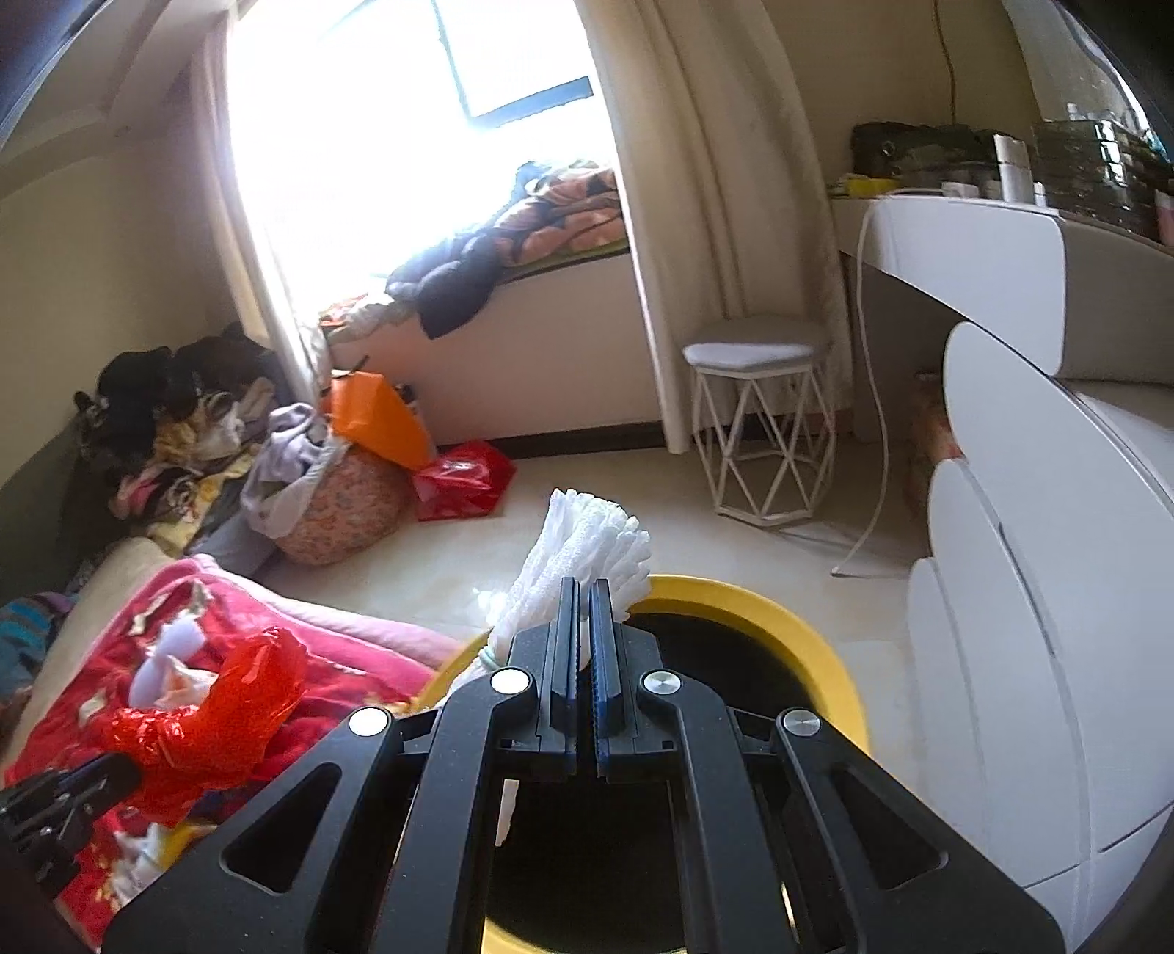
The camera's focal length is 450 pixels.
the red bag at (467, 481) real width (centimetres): 35.7
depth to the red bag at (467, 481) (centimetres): 145.0
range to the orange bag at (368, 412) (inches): 54.3
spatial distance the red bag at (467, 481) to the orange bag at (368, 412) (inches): 16.4
